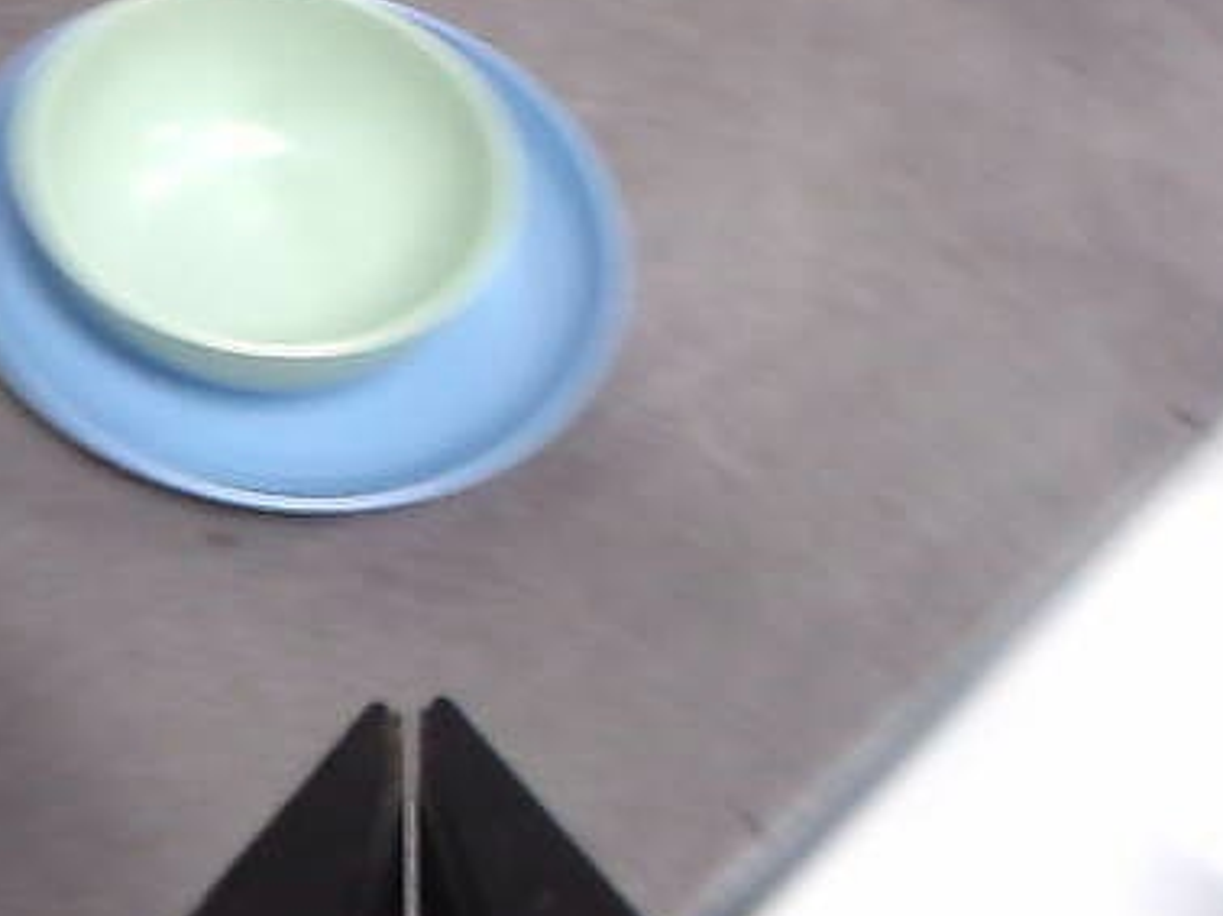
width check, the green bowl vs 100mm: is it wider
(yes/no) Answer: Yes
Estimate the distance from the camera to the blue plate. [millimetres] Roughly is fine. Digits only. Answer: 434
